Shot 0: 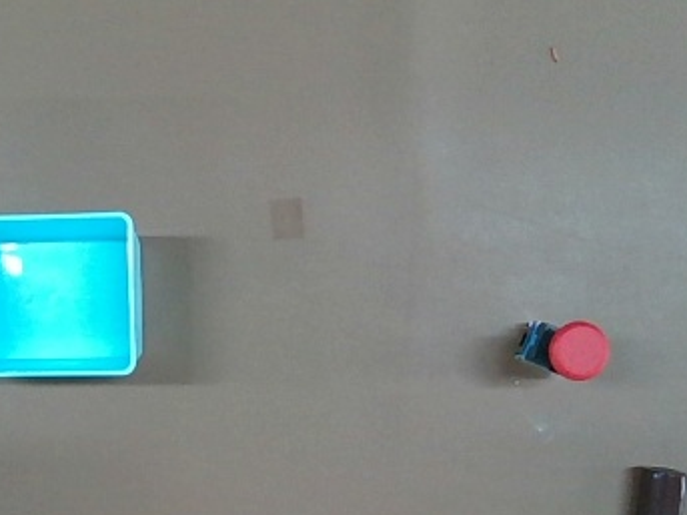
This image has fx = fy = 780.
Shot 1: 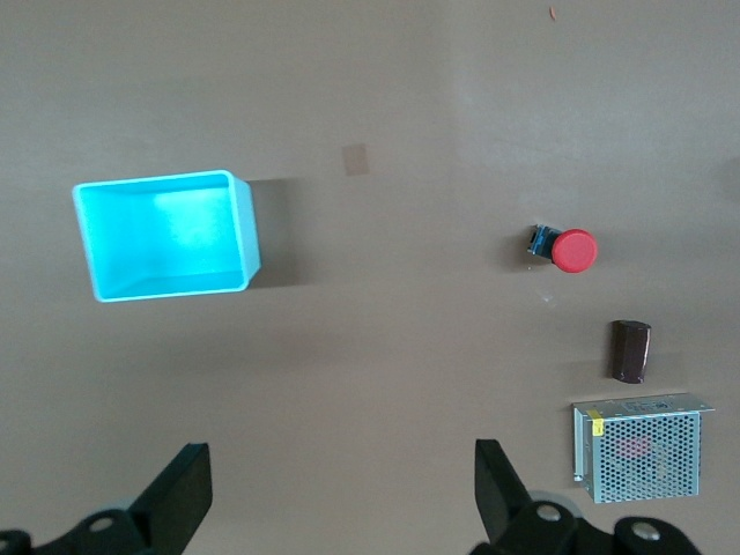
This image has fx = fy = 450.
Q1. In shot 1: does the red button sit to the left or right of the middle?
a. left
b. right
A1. b.

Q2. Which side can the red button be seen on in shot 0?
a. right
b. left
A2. a.

